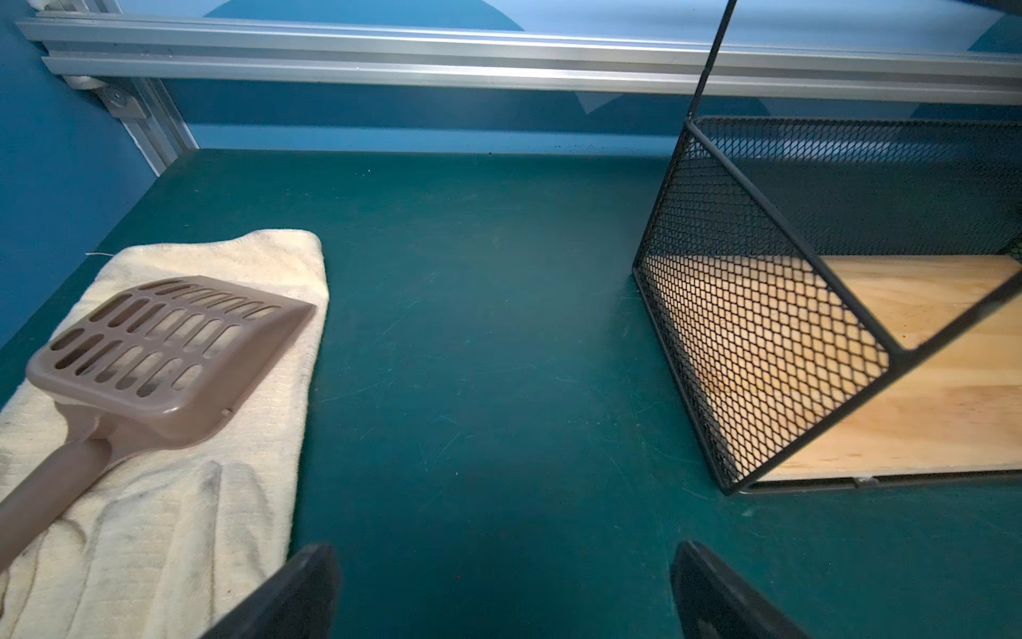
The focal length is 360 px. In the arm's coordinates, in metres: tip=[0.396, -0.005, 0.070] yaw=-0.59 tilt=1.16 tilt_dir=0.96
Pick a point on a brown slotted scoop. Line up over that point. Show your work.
Brown slotted scoop: at (147, 376)
Where the gripper would land: (499, 578)
Error right in the image ~ -0.158 m
Error up in the image ~ 0.069 m
Image right, in the arm's axes = (cos(yaw), sin(yaw)) = (cos(-0.59), sin(-0.59)) = (0.831, -0.556)
Image up, in the arm's axes = (-sin(yaw), cos(yaw)) = (0.556, 0.831)
Move = error right * image right + error up * image up = -0.158 * (0.831, -0.556) + 0.069 * (0.556, 0.831) = (-0.093, 0.145) m
Goal = tip + move = (0.396, -0.005) + (-0.093, 0.145) = (0.303, 0.140) m
Distance to move = sqrt((-0.093)**2 + 0.145**2) = 0.172 m
Lined up to begin with (within 0.02 m)? 0.172 >= 0.02, so no
